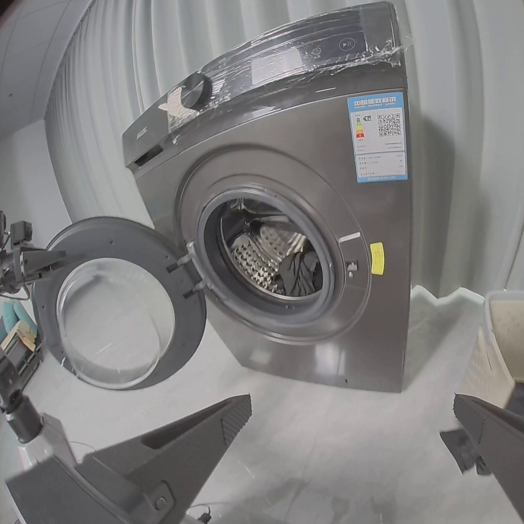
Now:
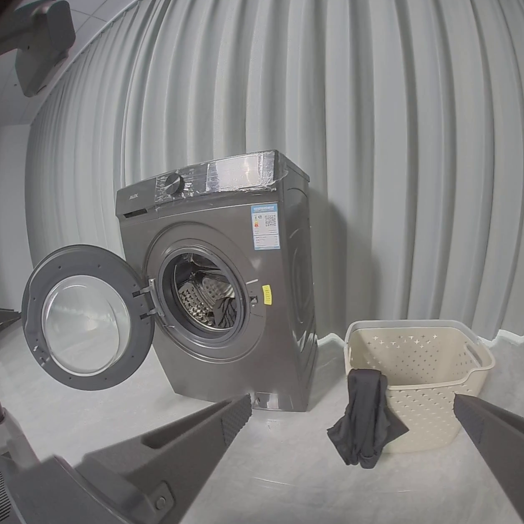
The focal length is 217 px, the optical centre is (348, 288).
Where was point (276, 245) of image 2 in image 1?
[400, 172]
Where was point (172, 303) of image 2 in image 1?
[224, 271]
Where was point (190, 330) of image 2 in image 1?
[254, 303]
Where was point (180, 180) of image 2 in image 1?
[204, 82]
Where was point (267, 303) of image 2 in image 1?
[377, 271]
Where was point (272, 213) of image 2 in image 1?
[393, 111]
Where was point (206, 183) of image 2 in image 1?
[252, 72]
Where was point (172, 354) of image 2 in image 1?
[233, 331]
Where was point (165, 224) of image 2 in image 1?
[193, 160]
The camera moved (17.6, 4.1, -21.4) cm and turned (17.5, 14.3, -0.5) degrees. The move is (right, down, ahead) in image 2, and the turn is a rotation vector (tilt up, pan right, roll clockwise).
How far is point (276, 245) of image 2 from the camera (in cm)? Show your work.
In image 1: (400, 172)
Lens distortion: too large to triangulate
Depth by eye ≈ 51.7 cm
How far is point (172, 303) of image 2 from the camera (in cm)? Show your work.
In image 1: (224, 271)
Lens distortion: too large to triangulate
Depth by eye ≈ 61.3 cm
